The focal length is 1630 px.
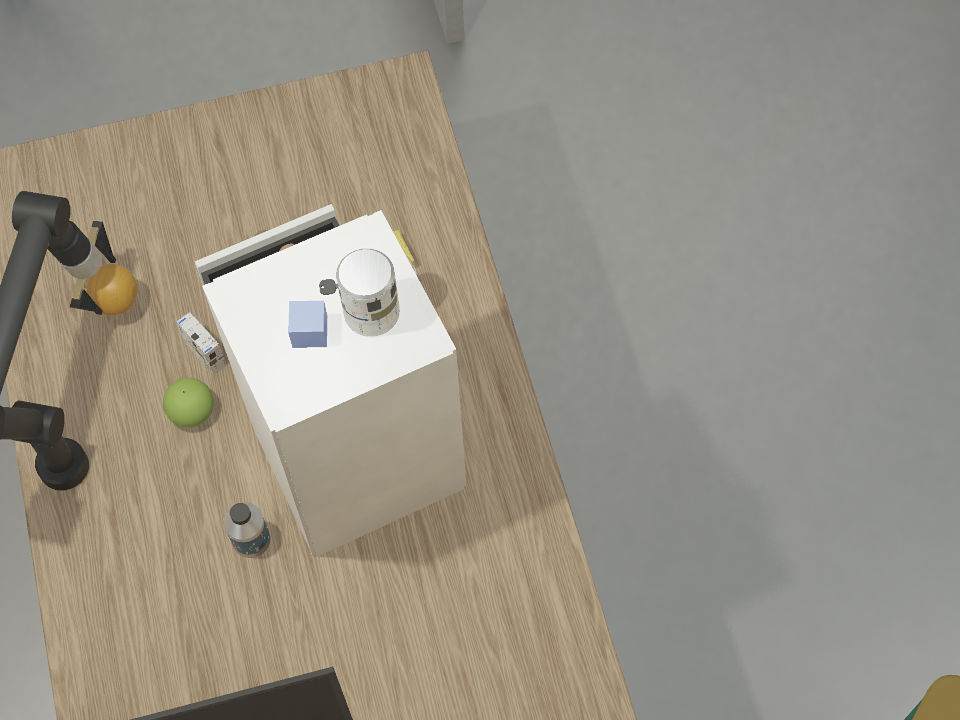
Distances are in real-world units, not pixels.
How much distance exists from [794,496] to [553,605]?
37.02 inches

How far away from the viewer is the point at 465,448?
258.3 cm

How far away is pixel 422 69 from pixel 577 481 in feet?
2.933

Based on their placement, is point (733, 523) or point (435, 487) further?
point (733, 523)

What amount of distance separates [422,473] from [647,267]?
120.8cm

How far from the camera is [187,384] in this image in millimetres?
2563

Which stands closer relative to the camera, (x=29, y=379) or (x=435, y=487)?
(x=435, y=487)

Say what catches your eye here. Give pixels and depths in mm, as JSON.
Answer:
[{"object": "can", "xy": [368, 292], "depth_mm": 2040}, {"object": "box", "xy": [201, 343], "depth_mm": 2586}]

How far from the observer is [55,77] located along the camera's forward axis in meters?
3.734

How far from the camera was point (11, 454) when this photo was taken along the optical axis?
3.322 m

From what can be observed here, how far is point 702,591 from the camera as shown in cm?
316.4

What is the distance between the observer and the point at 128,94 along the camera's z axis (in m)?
3.709

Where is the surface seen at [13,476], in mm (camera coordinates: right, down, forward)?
(-943, 236, 3300)

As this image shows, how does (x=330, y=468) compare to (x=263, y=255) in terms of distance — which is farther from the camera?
(x=263, y=255)

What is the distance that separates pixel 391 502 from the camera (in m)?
2.461

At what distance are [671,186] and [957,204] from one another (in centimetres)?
61.8

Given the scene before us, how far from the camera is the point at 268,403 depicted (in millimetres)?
2097

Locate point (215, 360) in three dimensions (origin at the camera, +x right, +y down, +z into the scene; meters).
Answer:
(-0.424, 0.001, 2.617)
